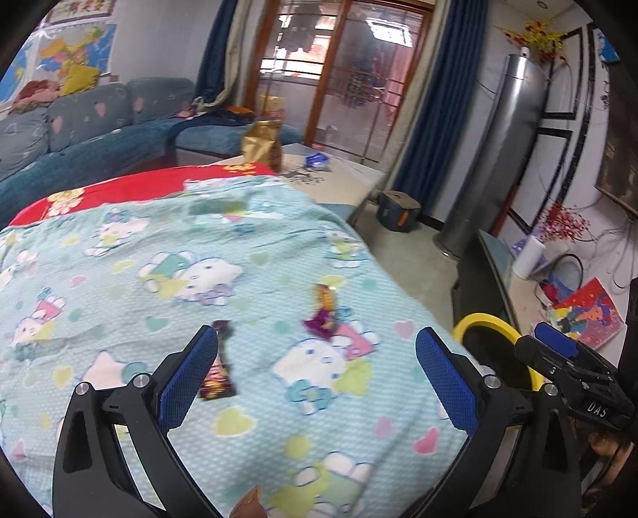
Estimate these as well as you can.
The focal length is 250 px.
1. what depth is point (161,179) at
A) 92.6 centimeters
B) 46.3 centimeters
B
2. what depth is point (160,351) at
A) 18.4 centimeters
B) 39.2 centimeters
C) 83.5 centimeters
A
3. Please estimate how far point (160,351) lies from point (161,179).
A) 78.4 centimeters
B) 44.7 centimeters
B
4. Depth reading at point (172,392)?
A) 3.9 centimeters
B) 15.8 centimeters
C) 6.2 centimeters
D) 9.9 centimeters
C
